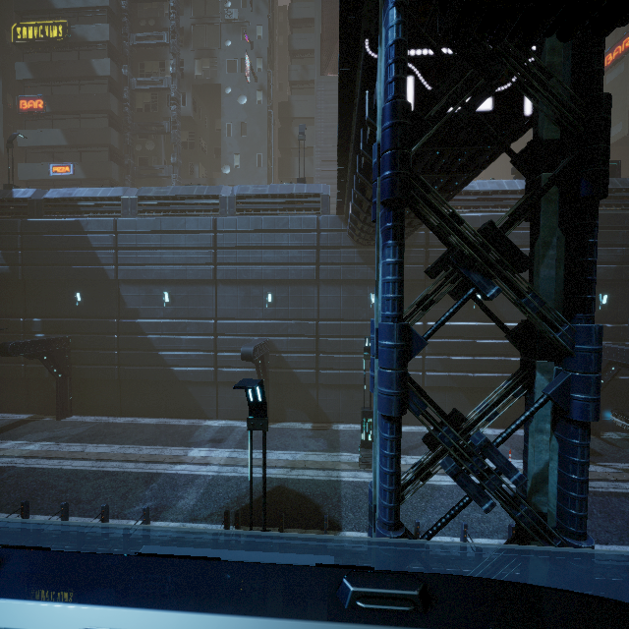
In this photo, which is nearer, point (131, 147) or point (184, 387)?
point (184, 387)

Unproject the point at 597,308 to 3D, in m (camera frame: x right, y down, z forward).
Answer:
(15.41, -0.35, 17.16)

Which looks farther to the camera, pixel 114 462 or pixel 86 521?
pixel 114 462

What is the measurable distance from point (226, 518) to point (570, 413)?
27.4ft

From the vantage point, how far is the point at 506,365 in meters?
17.4

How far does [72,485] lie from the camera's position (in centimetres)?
1198

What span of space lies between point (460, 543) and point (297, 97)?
36.6 meters

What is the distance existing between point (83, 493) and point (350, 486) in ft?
32.2

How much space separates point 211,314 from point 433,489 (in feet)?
46.5

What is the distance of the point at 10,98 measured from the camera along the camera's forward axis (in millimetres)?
31188

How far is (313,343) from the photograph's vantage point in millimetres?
18031

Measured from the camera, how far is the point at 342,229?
17734 mm

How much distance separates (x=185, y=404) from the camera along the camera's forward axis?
18875 millimetres

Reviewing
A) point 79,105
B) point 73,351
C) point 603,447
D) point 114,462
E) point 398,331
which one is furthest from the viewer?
point 79,105

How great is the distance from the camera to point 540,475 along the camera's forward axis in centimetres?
514

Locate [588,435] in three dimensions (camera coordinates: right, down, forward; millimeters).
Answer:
(3757, 1666, 4316)

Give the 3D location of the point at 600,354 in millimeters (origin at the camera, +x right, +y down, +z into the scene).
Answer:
(3798, 529, 4184)

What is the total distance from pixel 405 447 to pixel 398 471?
1196 cm

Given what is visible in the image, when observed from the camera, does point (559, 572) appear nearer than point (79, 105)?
Yes

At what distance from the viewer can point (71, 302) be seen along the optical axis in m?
19.1

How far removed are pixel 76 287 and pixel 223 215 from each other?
32.9 ft

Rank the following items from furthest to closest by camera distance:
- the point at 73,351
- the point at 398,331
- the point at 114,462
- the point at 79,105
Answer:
the point at 79,105 → the point at 73,351 → the point at 114,462 → the point at 398,331

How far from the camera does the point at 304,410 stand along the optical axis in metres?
18.4
